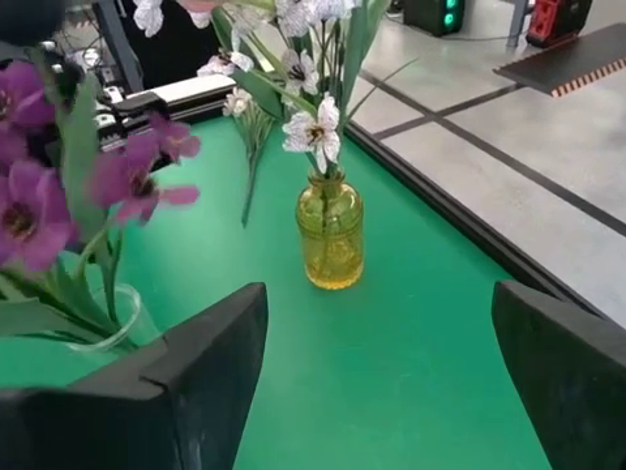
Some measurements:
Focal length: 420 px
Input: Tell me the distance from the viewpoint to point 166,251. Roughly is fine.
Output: 51cm
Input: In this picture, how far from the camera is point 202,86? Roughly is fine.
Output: 80cm
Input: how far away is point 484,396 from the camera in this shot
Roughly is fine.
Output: 35cm
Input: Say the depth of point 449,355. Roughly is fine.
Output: 38cm
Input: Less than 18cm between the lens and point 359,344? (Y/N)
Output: N
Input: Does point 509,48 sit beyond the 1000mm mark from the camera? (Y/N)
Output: Y
